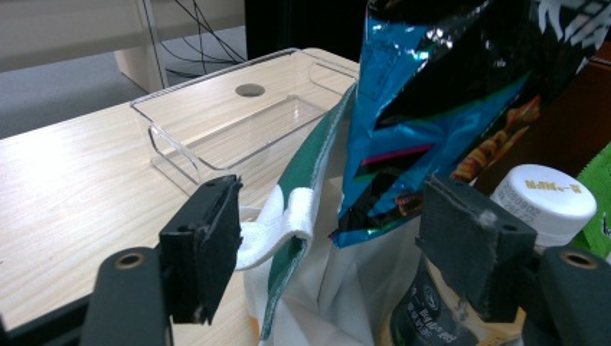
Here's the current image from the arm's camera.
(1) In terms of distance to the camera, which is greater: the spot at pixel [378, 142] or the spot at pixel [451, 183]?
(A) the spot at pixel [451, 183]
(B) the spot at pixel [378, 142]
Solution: B
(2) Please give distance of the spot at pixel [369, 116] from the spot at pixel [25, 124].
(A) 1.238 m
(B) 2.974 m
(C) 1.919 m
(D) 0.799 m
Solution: C
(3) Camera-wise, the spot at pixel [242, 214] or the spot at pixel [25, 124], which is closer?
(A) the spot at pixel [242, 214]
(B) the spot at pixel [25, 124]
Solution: A
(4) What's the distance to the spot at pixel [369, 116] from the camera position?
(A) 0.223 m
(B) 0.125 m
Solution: B
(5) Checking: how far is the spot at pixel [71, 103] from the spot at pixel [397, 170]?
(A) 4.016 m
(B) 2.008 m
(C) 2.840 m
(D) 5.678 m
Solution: B
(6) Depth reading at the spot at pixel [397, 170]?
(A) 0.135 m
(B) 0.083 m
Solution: A
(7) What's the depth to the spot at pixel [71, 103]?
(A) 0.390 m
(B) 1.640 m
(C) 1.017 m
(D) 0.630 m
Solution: B
